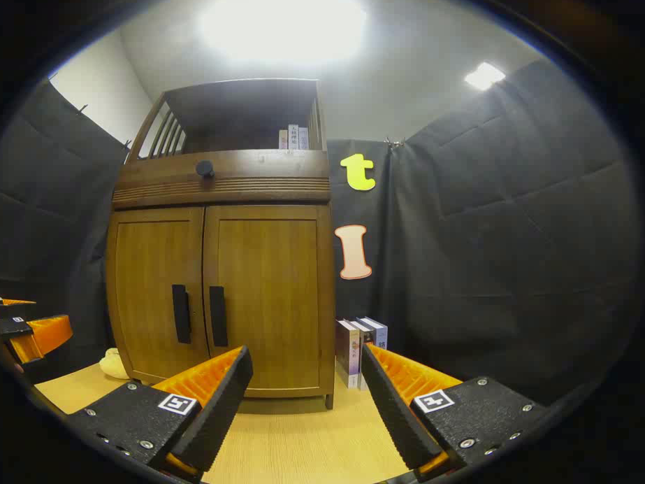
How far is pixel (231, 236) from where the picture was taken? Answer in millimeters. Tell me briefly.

Pixel (231, 236) appears at a camera distance of 444 mm.

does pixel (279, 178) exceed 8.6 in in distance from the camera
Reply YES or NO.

YES.

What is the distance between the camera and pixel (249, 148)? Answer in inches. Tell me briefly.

From the viewpoint of this photo, pixel (249, 148) is 32.0 in away.

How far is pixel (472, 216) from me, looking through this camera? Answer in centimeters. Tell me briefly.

The z-distance from the camera to pixel (472, 216) is 72.8 cm.

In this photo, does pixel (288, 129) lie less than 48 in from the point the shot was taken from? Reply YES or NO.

YES.

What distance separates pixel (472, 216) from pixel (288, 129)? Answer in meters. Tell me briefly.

The estimated distance from pixel (288, 129) to pixel (472, 216) is 0.811 m.

